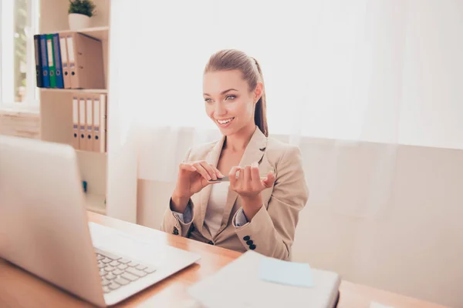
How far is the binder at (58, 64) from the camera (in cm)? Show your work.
Endpoints: (56, 33), (60, 88)
Actual size: about 37.1 cm
Apparent size = sqrt((60 - 56)^2 + (88 - 33)^2) = 55 px
Focal length: about 320 px
Distance from the camera = focal length * actual size / apparent size = 320 * 37.1 / 55 = 215.9 cm
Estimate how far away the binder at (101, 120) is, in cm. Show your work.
Endpoints: (100, 94), (99, 152)
Actual size: about 37.4 cm
Apparent size = sqrt((100 - 99)^2 + (152 - 94)^2) = 58 px
Distance from the camera = focal length * actual size / apparent size = 320 * 37.4 / 58 = 206.3 cm
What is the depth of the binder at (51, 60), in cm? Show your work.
Endpoints: (49, 34), (53, 88)
Actual size: about 36.9 cm
Apparent size = sqrt((53 - 49)^2 + (88 - 34)^2) = 54 px
Distance from the camera = focal length * actual size / apparent size = 320 * 36.9 / 54 = 218.7 cm
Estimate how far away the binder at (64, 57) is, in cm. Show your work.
Endpoints: (62, 34), (67, 88)
Actual size: about 36.1 cm
Apparent size = sqrt((67 - 62)^2 + (88 - 34)^2) = 54 px
Distance from the camera = focal length * actual size / apparent size = 320 * 36.1 / 54 = 213.9 cm
